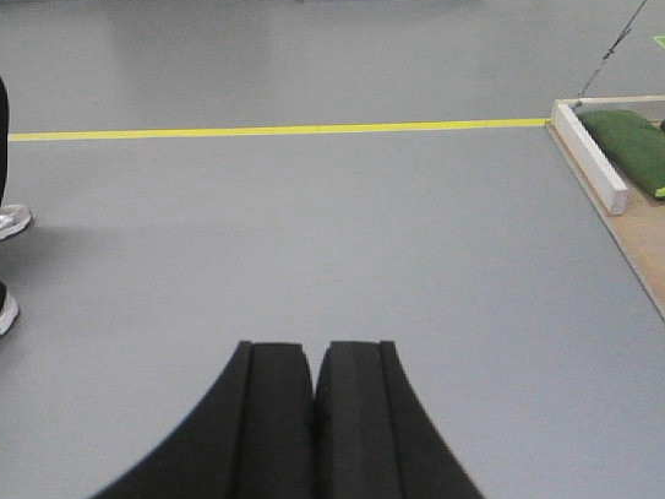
Which lies at a shorter distance from the camera: the spot at [116, 28] or the spot at [614, 300]? spot at [614, 300]
What's the depth of the spot at [83, 326] in this frame? (in feet) Number only. 4.5
Give me the range from the camera to the spot at [125, 495]. (in feet) Number only. 0.3
between the spot at [621, 223] and the spot at [577, 110] which is further from camera spot at [577, 110]
Calculate the distance from the spot at [621, 223] to the spot at [614, 300]. (in feet) Number only. 0.9
distance the spot at [83, 326] and the spot at [125, 495]
(in feet) Number only. 4.5
Guess how far the spot at [484, 36] is from the lens. (in feet) Number only. 8.7
In the actual world, the spot at [116, 28] is how far from the spot at [484, 36]? (in feet) Number only. 5.8
